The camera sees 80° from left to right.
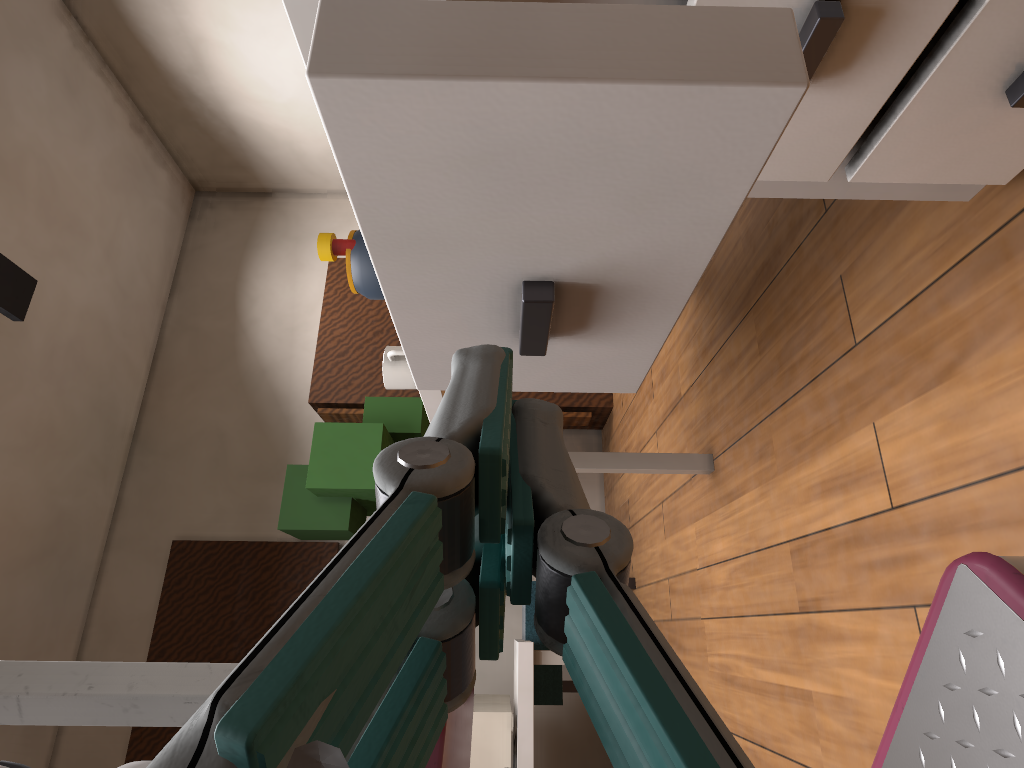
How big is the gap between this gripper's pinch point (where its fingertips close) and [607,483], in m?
3.517

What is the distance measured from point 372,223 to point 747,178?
190 mm

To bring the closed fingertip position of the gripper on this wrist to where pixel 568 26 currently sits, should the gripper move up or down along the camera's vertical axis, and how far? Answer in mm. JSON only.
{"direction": "up", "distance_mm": 165}

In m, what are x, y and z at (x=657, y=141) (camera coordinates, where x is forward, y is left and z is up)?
(0.268, -0.064, 0.107)

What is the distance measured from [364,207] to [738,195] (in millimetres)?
188

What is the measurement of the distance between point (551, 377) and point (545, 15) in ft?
1.002

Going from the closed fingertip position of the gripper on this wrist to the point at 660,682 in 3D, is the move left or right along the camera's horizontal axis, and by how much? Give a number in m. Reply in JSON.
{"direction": "right", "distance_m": 0.018}

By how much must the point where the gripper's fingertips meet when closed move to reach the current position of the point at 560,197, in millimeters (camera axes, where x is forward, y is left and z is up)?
(172, -25, 111)

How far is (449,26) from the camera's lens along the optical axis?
0.817ft

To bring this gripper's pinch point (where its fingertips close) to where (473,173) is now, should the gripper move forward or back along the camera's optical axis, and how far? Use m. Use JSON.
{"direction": "forward", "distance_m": 0.157}

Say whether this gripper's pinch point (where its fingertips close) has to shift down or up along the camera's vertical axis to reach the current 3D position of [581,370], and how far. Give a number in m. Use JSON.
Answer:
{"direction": "up", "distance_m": 0.029}

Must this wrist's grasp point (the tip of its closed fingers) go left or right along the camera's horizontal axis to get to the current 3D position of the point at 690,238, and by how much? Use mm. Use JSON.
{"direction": "right", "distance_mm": 99}

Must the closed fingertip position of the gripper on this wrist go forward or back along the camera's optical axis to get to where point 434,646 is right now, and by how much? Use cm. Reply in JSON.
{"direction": "back", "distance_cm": 4.1}

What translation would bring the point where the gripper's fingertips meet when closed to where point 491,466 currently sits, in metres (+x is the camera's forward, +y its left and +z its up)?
(-0.037, 0.002, 0.005)

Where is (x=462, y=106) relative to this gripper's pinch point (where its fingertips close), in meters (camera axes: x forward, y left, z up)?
(0.120, 0.019, 0.132)

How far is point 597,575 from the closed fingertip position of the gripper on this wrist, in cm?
4.8

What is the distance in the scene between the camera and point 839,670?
42.53 inches

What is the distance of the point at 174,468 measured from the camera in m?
3.684

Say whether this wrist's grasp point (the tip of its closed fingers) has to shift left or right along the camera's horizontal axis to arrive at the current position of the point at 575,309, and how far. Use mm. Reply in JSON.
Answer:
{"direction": "right", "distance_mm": 44}

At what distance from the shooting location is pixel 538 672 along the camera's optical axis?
2612mm
